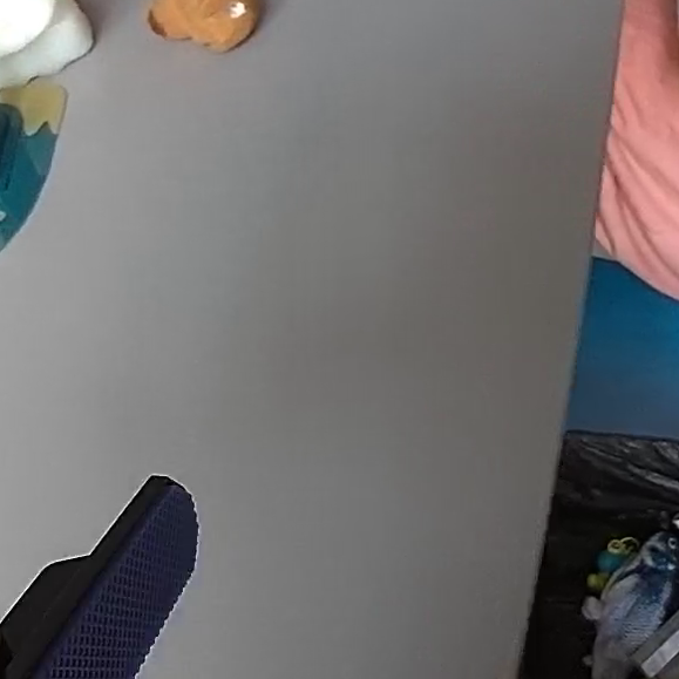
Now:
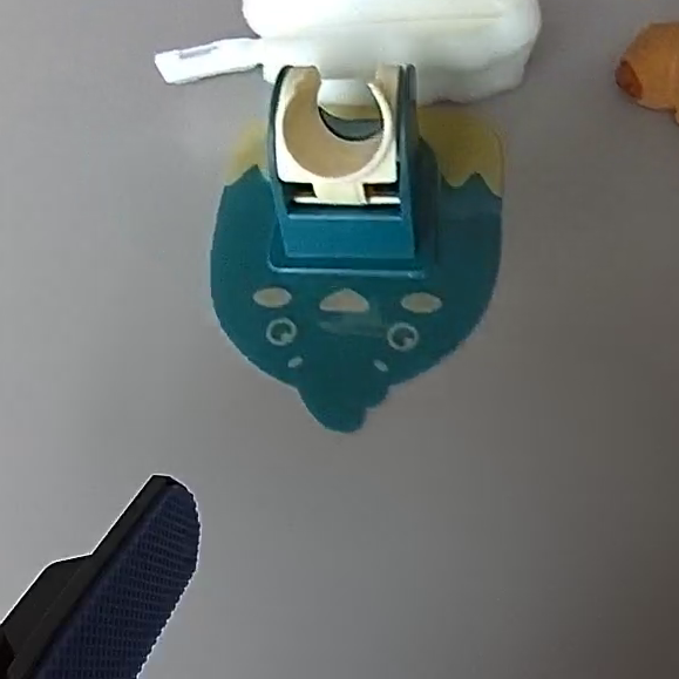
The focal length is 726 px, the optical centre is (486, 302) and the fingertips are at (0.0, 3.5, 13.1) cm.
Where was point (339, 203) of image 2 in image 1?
out of view
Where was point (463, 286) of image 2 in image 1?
[20, 200]
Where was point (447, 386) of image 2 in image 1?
[4, 267]
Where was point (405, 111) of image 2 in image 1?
out of view
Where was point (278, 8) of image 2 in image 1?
out of view
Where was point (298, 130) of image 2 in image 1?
out of view
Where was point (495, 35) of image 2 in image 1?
[26, 22]
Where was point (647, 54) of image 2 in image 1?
out of view
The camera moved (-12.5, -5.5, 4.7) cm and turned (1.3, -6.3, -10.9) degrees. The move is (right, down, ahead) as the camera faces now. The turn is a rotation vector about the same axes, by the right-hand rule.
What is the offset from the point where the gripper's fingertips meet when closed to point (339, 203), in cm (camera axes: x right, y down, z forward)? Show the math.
In image 1: out of view, so can't triangulate
Depth ≈ 17.5 cm
Right of the camera = (x − centre x) × depth ÷ focal length = (339 − 486) × 17.5 ÷ 726 = -3.5 cm
Down from the camera = (y − centre y) × depth ÷ focal length = (203 − 302) × 17.5 ÷ 726 = -2.4 cm
From the fingertips = (right, down, depth) − fingertips = (-3.5, -2.4, 17.5) − (0.0, 3.5, 13.1) = (-3.5, -5.9, 4.4) cm
Is that point where the fingertips would close? no
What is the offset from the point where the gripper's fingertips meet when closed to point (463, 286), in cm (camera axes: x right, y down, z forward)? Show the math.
In image 1: (20, 200)
Lens distortion: too large to triangulate
Depth ≈ 18.7 cm
Right of the camera = (x − centre x) × depth ÷ focal length = (463 − 486) × 18.7 ÷ 726 = -0.6 cm
Down from the camera = (y − centre y) × depth ÷ focal length = (286 − 302) × 18.7 ÷ 726 = -0.4 cm
From the fingertips = (right, down, depth) − fingertips = (-0.6, -0.4, 18.7) − (0.0, 3.5, 13.1) = (-0.6, -3.9, 5.6) cm
Is that point where the fingertips would close? no
